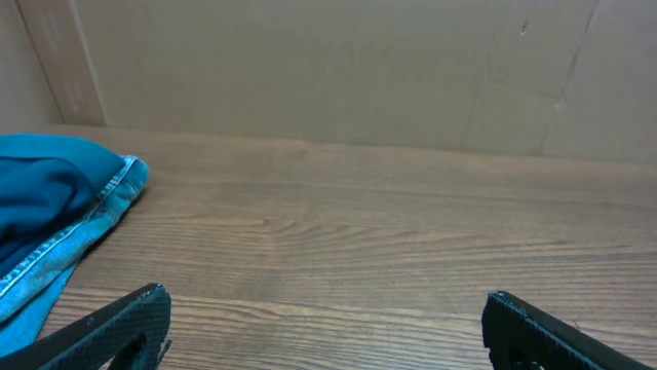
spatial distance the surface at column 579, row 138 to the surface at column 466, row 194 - 30.0 cm.
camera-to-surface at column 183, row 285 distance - 31.0 cm.
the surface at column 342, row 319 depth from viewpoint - 28.9 cm.
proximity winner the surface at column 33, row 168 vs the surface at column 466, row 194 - The surface at column 33, row 168.
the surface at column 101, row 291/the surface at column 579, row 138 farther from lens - The surface at column 579, row 138.
